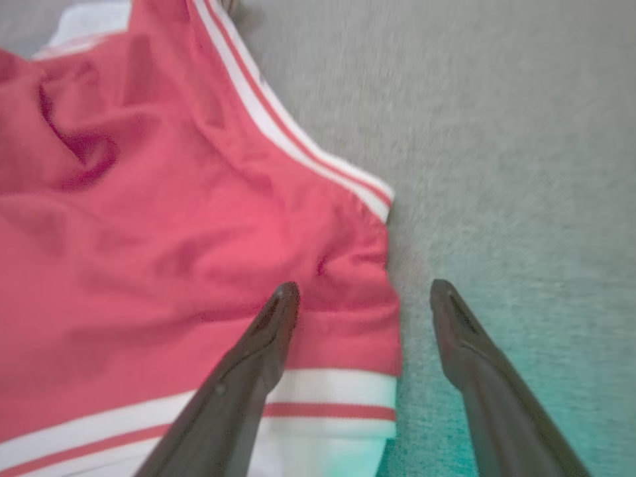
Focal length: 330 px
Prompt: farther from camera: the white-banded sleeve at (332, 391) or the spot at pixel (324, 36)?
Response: spot at pixel (324, 36)

